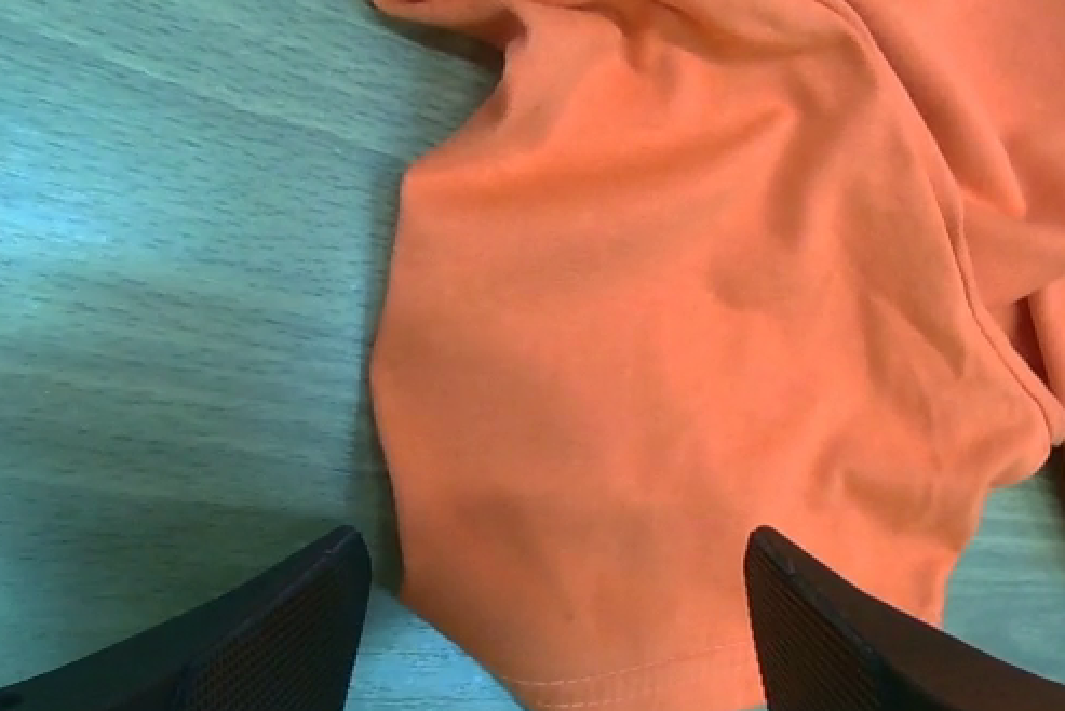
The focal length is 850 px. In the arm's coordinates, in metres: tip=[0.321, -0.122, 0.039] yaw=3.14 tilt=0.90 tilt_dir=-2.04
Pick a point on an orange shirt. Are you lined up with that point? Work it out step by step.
Orange shirt: at (828, 215)
Spot straight below the gripper: (493, 525)
Error right in the picture ≈ 0.072 m
Error up in the picture ≈ 0.064 m
Picture right, in the arm's axes = (cos(yaw), sin(yaw)) = (cos(3.14), sin(3.14)) = (-1.000, 0.002)
Picture up, in the arm's axes = (-sin(yaw), cos(yaw)) = (-0.002, -1.000)
Move = error right × picture right + error up × picture up = 0.072 × (-1.000, 0.002) + 0.064 × (-0.002, -1.000) = (-0.072, -0.064) m
Target = tip + move = (0.321, -0.122) + (-0.072, -0.064) = (0.249, -0.186) m
Length of the move = √((-0.072)² + (-0.064)²) = 0.096 m
Lined up (within 0.02 m)? 0.096 ≥ 0.02, so no
